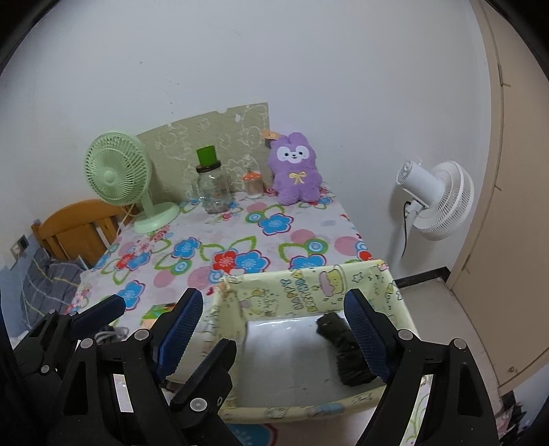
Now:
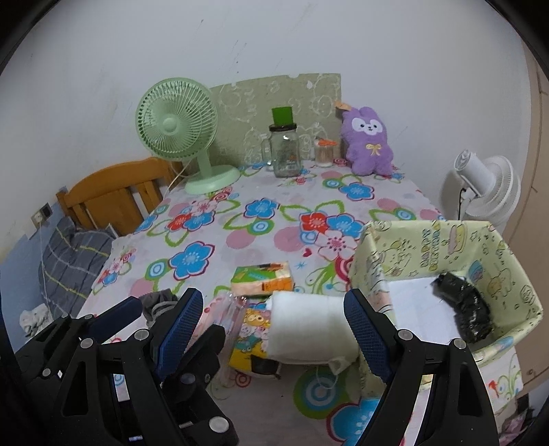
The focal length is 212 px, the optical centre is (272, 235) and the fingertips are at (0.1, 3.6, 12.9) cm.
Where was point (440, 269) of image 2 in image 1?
[322, 309]
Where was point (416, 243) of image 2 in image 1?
[277, 291]
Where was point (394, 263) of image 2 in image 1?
[263, 307]
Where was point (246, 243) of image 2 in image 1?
[167, 282]
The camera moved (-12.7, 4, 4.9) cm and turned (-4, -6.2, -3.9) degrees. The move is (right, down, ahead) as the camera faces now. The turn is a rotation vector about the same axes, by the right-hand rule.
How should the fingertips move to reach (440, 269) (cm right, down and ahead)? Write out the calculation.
In image 1: (322, 309)
Lens distortion: too large to triangulate
Depth: about 20.5 cm
Right of the camera: about 21.3 cm
Down from the camera: about 4.3 cm
Offset = (right, down, depth) - fingertips = (21.3, 4.3, 20.5) - (0.1, 3.6, 12.9) = (21.2, 0.7, 7.6) cm
Would closing now pinch that exact spot? no
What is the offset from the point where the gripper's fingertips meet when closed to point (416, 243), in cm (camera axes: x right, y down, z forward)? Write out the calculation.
In image 1: (277, 291)
Lens distortion: too large to triangulate
Depth: about 19.0 cm
Right of the camera: about 15.4 cm
Down from the camera: about 0.8 cm
Offset = (right, down, depth) - fingertips = (15.4, 0.8, 19.0) - (0.1, 3.6, 12.9) = (15.3, -2.8, 6.1) cm
Would closing now pinch that exact spot? no
